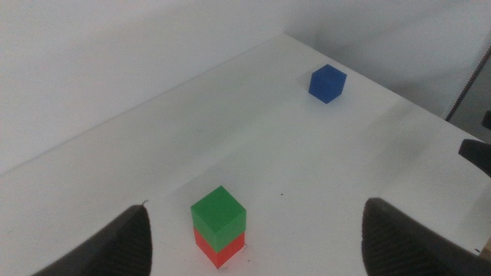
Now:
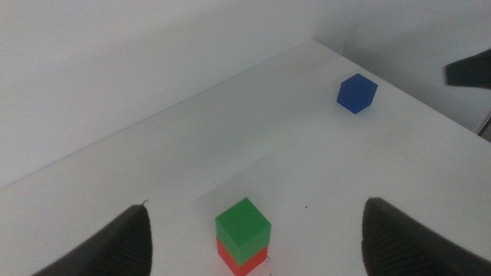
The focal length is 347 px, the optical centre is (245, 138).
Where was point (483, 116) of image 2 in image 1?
[448, 102]
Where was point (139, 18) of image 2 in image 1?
[107, 11]
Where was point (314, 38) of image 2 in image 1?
[285, 32]
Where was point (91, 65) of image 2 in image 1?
[59, 60]
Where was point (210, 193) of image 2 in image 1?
[186, 185]
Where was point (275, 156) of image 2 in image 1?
[249, 147]
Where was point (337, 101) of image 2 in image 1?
[309, 92]
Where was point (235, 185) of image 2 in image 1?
[211, 177]
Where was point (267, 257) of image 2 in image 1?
[244, 244]
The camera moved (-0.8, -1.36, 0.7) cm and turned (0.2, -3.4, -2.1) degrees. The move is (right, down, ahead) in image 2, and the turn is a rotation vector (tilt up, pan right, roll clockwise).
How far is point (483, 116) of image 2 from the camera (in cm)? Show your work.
Same point in image 1: (448, 102)
Lens distortion: small
Without the rotation = (448, 102) rotated by (-0.2, 3.4, 2.1) degrees = (478, 110)
Shift in y = 110 − 116 = -6 px, too small to triangulate
Depth ≈ 77.0 cm
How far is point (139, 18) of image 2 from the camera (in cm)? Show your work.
Same point in image 1: (107, 11)
Lens distortion: small
Without the rotation = (107, 11) rotated by (-0.2, 3.4, 2.1) degrees = (135, 11)
Shift in y = 11 − 18 = -7 px, too small to triangulate
Depth ≈ 57.3 cm
